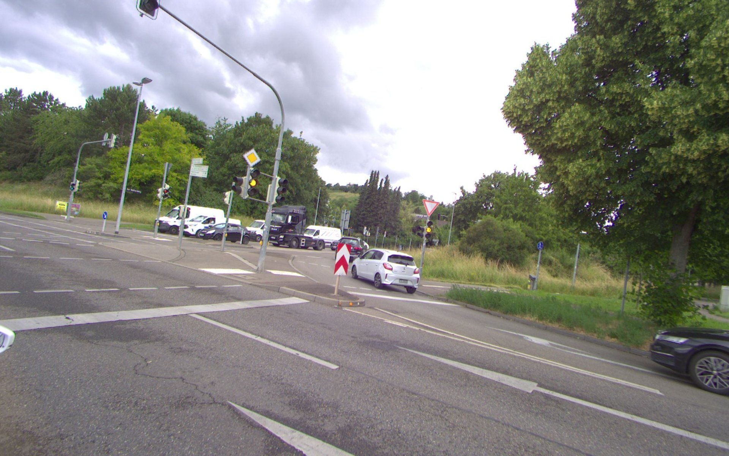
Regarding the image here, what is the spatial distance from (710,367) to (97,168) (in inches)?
2132

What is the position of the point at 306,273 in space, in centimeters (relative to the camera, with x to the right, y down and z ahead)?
(-231, 133, 1462)

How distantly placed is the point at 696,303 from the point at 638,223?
3.12 meters

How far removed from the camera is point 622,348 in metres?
9.06

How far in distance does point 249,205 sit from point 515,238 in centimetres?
4039

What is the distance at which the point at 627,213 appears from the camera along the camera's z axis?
10399mm

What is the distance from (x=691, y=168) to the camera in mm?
7473

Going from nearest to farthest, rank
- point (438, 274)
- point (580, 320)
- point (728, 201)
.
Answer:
1. point (728, 201)
2. point (580, 320)
3. point (438, 274)

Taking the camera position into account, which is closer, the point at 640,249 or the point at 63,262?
the point at 63,262

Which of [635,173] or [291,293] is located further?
[635,173]

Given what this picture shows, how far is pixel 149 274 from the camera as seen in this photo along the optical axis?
9046mm

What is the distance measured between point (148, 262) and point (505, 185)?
3288 centimetres

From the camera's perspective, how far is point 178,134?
4870cm

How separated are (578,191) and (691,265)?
6.12 metres

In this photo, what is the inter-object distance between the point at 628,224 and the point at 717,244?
283 centimetres

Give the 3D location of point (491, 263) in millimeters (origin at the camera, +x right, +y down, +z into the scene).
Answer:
(7946, 1535, 23855)

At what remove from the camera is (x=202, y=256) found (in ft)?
48.6

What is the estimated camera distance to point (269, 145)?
56.7 m

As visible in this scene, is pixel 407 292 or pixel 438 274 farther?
pixel 438 274

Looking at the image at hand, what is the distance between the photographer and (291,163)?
59421mm

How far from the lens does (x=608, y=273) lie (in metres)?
33.2

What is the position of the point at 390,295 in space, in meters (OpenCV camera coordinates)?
(0.82, 1.83, 12.37)

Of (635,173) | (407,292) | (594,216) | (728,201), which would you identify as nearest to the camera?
(728,201)
